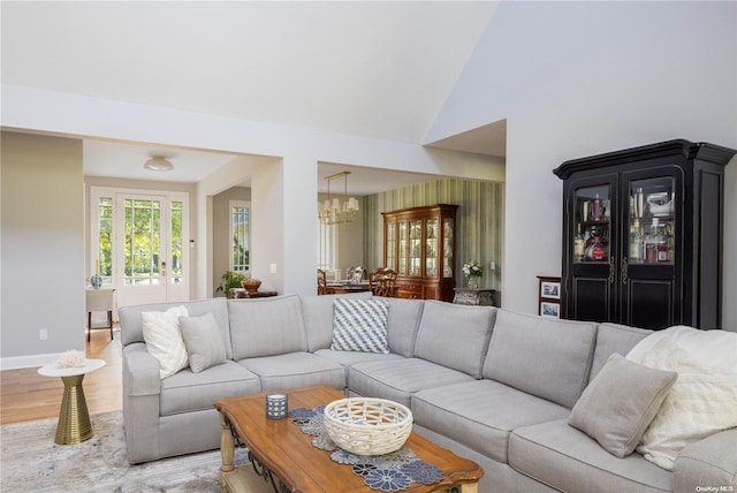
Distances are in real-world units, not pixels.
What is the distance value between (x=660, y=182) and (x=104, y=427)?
4.10 meters

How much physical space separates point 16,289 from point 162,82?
2.85m

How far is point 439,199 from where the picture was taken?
27.8 feet

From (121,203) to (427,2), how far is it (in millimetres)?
6469

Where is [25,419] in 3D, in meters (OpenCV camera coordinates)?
(-2.49, 1.26, 3.50)

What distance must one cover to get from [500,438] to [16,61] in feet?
13.8

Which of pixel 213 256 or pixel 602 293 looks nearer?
pixel 602 293

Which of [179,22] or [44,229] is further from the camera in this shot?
[44,229]

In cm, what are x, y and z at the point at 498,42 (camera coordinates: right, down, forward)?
(126, -199, 468)

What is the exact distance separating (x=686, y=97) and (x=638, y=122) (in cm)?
35

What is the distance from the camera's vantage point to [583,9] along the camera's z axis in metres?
3.94

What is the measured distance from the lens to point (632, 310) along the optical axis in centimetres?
327

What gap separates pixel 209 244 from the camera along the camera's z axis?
8688mm

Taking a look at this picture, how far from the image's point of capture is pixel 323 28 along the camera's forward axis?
4.11 metres

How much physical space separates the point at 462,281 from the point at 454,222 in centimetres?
99

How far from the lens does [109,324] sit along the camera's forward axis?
684cm

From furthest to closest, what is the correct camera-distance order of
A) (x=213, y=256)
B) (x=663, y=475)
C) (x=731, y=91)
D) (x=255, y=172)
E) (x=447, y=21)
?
(x=213, y=256)
(x=255, y=172)
(x=447, y=21)
(x=731, y=91)
(x=663, y=475)

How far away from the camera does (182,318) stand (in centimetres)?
318

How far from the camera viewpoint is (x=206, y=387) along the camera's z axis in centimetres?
296

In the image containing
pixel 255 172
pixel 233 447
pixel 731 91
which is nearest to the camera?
pixel 233 447

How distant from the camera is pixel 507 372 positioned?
9.39ft

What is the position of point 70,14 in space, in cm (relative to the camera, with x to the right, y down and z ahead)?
(-214, -167, 345)

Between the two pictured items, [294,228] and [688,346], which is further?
[294,228]
